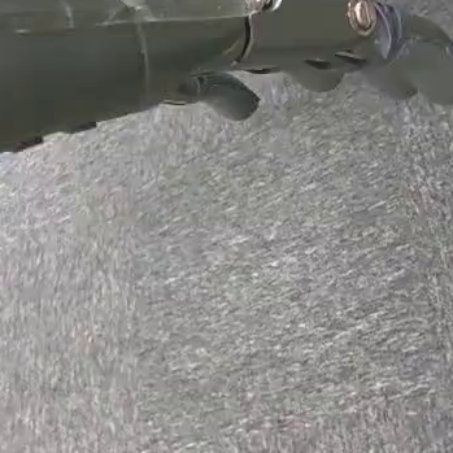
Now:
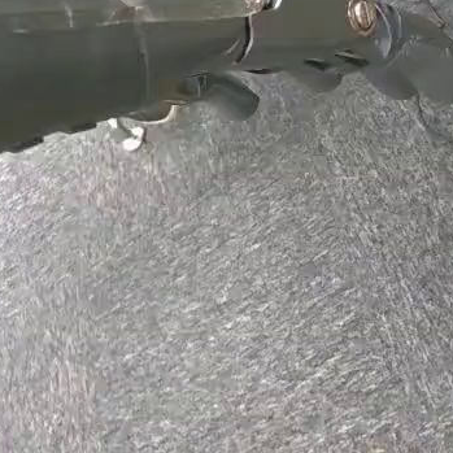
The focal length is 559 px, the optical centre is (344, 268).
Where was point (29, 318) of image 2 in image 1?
[78, 227]
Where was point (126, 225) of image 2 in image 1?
[181, 146]
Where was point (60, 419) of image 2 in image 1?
[100, 331]
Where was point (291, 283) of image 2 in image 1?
[342, 230]
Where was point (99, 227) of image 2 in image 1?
[154, 145]
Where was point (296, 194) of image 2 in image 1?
[359, 136]
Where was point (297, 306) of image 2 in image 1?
[346, 255]
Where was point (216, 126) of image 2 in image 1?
hidden
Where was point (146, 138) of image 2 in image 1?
hidden
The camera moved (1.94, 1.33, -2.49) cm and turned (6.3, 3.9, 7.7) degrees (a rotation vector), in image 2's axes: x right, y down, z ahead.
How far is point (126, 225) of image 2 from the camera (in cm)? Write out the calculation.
Match in image 1: (181, 146)
Lens distortion: small
With the camera's turn undone = (181, 146) rotated by (-6.3, -3.9, -7.7) degrees = (131, 232)
Disparity in y = 232 − 225 = 7 px, too small to triangulate
Depth ≈ 97.8 cm
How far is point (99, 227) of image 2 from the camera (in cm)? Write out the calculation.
Match in image 1: (154, 145)
Lens distortion: small
With the camera's turn undone = (154, 145) rotated by (-6.3, -3.9, -7.7) degrees = (103, 235)
Disparity in y = 235 − 227 = 8 px, too small to triangulate
Depth ≈ 101.1 cm
